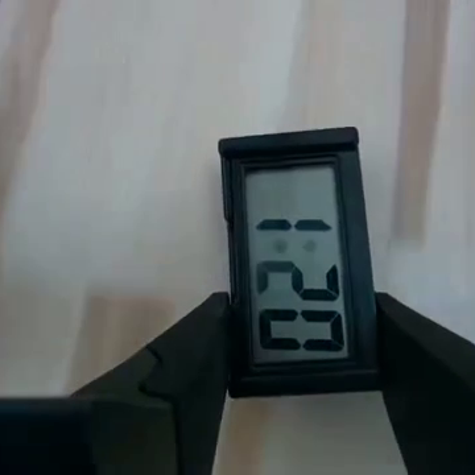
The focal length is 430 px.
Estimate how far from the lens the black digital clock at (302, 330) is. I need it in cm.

9.4

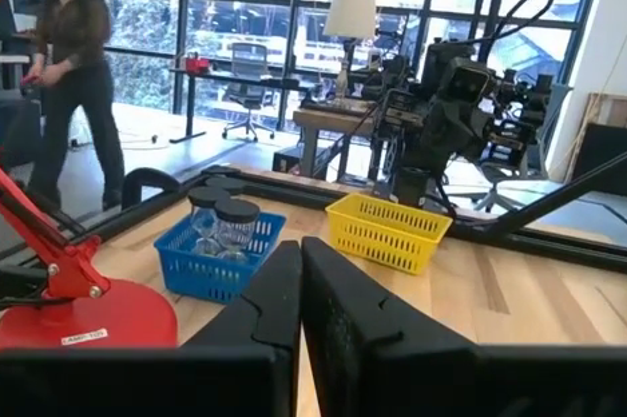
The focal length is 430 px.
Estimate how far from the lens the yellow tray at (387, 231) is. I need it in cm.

55.9

